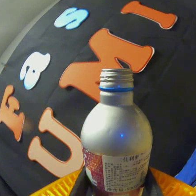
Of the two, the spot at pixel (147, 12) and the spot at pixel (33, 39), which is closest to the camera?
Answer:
The spot at pixel (147, 12).
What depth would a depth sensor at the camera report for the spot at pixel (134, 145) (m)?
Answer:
0.09 m.
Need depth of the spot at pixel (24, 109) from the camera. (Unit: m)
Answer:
0.64 m.
